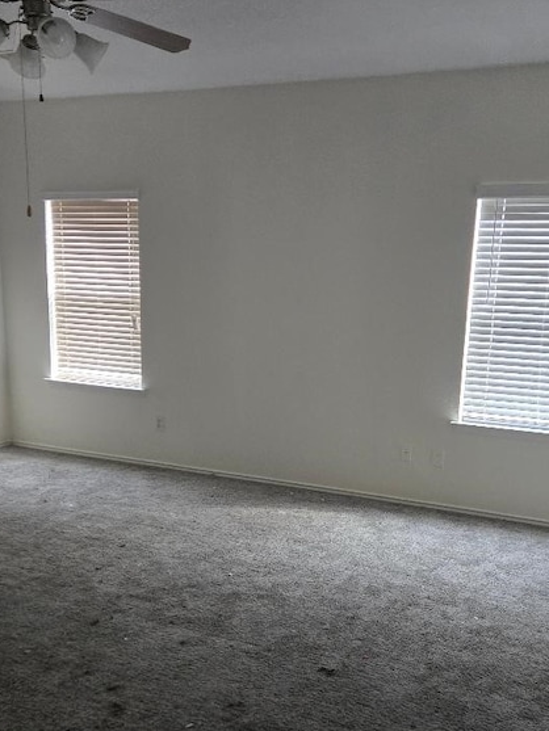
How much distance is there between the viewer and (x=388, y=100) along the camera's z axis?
4.46 metres

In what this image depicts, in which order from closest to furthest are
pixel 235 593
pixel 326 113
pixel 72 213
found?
1. pixel 235 593
2. pixel 326 113
3. pixel 72 213

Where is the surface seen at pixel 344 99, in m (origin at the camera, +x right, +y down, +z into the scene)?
(0.42, -1.58, 4.58)

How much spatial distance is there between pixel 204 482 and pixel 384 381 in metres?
1.42

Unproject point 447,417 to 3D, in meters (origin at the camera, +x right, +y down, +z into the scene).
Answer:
(1.06, 0.32, 4.48)

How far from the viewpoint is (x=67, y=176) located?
5.52 m

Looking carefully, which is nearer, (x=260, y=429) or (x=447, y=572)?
(x=447, y=572)

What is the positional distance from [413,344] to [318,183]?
1159 millimetres

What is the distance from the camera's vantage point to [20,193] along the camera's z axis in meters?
5.71

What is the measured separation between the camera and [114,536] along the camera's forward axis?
156 inches

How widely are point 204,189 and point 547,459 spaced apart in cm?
279

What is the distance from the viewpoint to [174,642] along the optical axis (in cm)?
281

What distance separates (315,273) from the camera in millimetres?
4759

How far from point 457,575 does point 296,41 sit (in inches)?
109

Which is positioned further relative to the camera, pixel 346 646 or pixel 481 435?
pixel 481 435

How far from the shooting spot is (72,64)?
14.4ft

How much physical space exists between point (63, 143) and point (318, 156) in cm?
199

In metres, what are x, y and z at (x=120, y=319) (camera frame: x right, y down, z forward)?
(-1.12, -0.32, 5.47)

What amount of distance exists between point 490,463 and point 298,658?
2129mm

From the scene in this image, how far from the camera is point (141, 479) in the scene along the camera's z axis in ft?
16.6

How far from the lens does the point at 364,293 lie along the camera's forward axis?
4622mm

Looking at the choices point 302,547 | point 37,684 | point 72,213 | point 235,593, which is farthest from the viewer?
point 72,213

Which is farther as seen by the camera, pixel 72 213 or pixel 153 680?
pixel 72 213
